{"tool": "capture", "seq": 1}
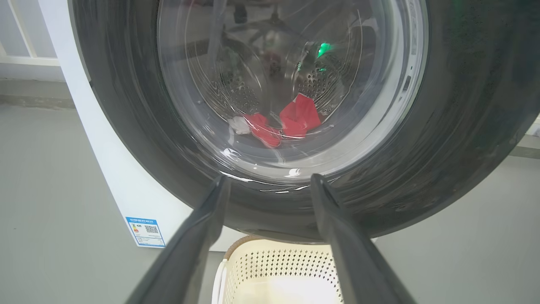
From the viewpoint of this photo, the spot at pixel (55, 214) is 0.563 metres away.
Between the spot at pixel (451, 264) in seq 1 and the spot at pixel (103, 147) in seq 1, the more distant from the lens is the spot at pixel (451, 264) in seq 1.
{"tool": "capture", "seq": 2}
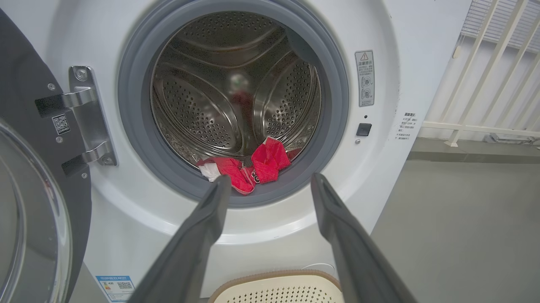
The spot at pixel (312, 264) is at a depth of 0.470 metres.
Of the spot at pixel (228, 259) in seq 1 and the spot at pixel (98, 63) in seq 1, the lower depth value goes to the spot at pixel (98, 63) in seq 1.
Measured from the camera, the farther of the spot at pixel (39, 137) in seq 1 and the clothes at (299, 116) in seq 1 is the spot at pixel (39, 137) in seq 1.
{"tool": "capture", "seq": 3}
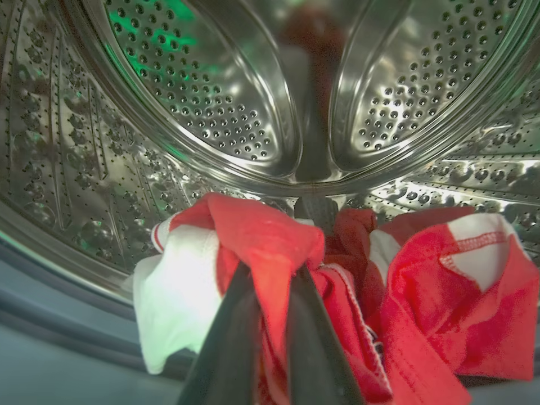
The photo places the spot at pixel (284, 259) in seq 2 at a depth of 0.445 metres.
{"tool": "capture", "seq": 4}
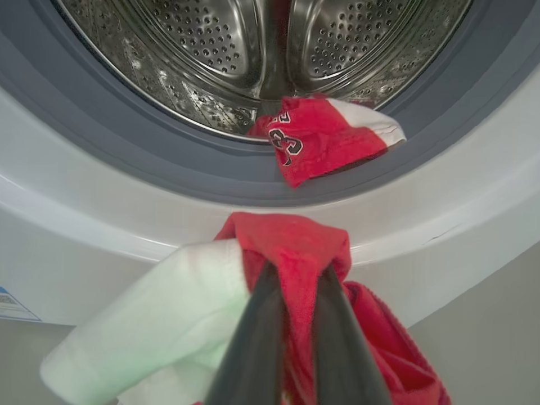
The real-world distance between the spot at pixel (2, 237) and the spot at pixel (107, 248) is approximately 0.086 metres.
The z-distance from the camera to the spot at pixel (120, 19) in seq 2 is 0.226 metres.
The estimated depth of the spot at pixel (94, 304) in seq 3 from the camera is 0.161 metres.
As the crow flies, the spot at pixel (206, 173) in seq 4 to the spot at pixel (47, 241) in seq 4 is 0.155 metres.
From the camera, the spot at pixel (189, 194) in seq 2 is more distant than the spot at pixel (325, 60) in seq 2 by 0.068 metres.
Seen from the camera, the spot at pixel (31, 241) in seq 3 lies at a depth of 0.157 metres.
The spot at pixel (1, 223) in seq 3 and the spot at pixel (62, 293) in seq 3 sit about 0.051 metres from each other.
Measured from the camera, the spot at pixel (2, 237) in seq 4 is 0.245 metres away.
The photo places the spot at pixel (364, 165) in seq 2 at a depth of 0.374 metres.
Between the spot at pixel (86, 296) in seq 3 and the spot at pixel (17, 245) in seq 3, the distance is 0.046 metres.
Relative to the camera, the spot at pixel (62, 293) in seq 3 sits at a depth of 0.154 metres.
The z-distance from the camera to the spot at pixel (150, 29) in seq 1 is 0.245 metres.
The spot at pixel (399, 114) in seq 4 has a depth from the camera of 0.205 metres.
